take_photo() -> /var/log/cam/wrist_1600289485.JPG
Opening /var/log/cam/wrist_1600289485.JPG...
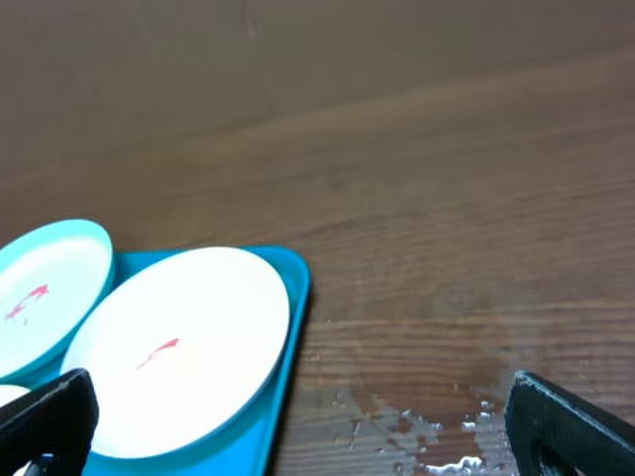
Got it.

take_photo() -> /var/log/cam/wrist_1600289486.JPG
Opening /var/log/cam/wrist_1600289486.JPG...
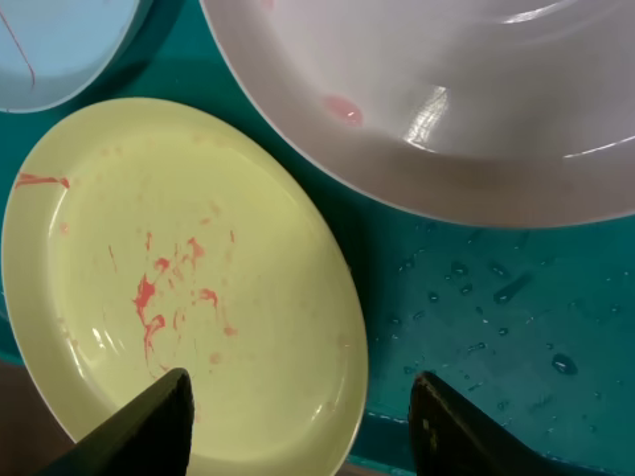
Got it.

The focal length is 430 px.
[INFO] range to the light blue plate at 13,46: 19.0 cm
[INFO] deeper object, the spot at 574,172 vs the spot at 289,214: the spot at 289,214
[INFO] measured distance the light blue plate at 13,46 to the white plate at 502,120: 21.1 cm
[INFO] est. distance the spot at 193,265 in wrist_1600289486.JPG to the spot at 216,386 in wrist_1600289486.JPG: 6.0 cm
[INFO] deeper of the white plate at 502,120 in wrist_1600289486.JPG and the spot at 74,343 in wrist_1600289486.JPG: the spot at 74,343 in wrist_1600289486.JPG
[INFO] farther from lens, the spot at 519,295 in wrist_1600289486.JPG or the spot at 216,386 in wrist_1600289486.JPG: the spot at 216,386 in wrist_1600289486.JPG
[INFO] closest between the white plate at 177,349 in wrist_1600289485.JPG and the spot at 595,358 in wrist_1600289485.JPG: the spot at 595,358 in wrist_1600289485.JPG
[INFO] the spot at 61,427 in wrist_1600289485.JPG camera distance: 7.9 cm
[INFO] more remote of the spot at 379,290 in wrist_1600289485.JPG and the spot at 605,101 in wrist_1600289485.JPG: the spot at 605,101 in wrist_1600289485.JPG
